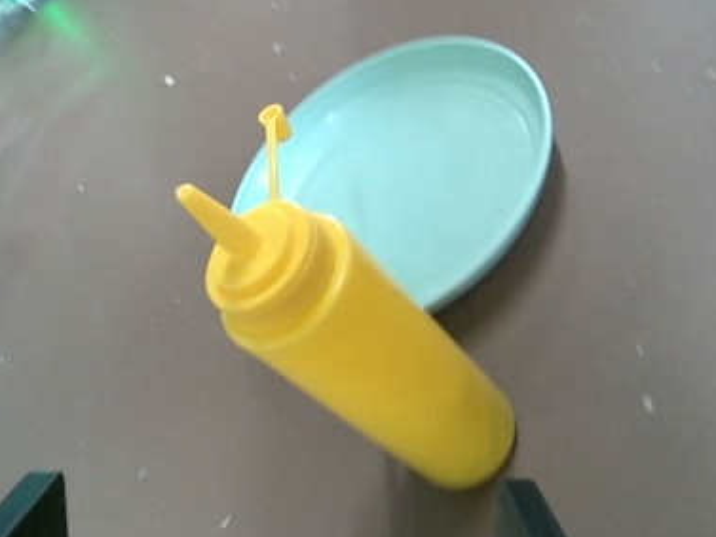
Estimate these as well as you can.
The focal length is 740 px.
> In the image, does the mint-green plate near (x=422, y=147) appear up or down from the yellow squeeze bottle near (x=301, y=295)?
Up.
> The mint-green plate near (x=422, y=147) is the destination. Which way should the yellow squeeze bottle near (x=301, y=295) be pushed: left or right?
Right.
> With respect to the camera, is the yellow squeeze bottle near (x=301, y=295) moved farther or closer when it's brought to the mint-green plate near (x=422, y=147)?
Farther.
